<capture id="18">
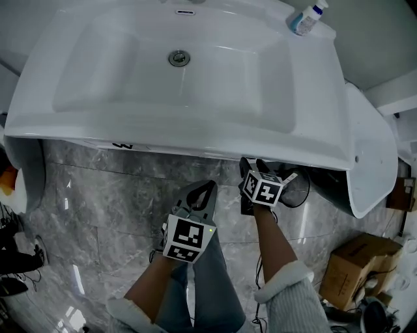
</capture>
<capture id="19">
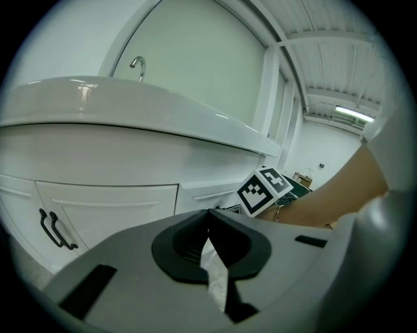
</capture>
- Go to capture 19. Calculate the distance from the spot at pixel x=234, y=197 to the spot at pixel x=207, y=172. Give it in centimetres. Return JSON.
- {"value_cm": 16.3}
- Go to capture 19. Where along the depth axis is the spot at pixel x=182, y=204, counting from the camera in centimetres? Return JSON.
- {"value_cm": 19.9}
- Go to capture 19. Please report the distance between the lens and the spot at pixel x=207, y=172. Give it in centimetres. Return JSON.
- {"value_cm": 21.5}
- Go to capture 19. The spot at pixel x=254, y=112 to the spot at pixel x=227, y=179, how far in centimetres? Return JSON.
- {"value_cm": 125.8}
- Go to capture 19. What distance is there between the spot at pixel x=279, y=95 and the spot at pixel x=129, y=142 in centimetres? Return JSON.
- {"value_cm": 234.8}
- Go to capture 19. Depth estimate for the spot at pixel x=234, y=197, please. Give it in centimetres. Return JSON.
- {"value_cm": 31.4}
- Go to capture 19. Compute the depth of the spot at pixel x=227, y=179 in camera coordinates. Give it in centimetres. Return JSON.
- {"value_cm": 26.3}
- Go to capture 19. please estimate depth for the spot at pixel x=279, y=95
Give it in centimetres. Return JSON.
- {"value_cm": 138.5}
